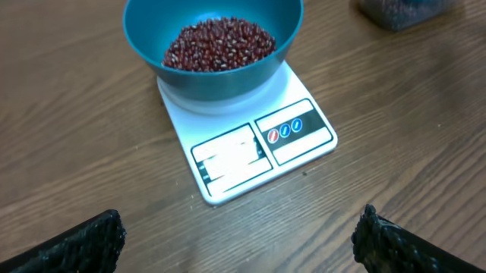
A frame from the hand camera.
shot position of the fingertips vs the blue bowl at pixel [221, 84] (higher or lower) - Lower.
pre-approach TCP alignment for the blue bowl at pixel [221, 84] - Left: 2cm, up: 2cm.
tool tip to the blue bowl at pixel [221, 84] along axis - 14cm.
